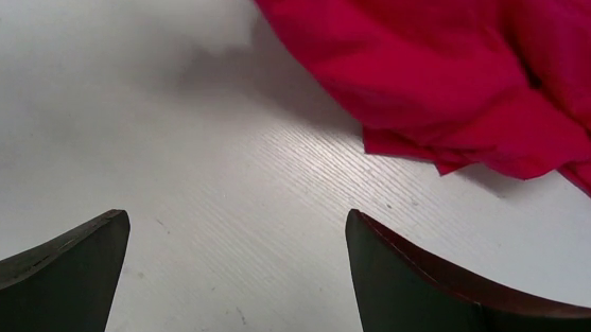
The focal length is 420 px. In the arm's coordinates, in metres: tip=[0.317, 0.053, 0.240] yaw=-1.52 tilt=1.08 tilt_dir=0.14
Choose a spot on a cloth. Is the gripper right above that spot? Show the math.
Cloth: pixel (455, 55)
Spot straight below the gripper: (288, 240)
Error right in the picture ≈ 0.129 m
Error up in the picture ≈ 0.132 m
Picture right, in the arm's axes = (cos(yaw), sin(yaw)) = (cos(-1.52), sin(-1.52)) = (0.051, -0.999)
Picture up, in the arm's axes = (-sin(yaw), cos(yaw)) = (0.999, 0.051)
Move = error right × picture right + error up × picture up = 0.129 × (0.051, -0.999) + 0.132 × (0.999, 0.051) = (0.138, -0.122) m
Goal = tip + move = (0.317, 0.053) + (0.138, -0.122) = (0.455, -0.069) m
Length of the move = √(0.138² + (-0.122)²) = 0.184 m
Lined up (within 0.02 m)? 0.184 ≥ 0.02, so no
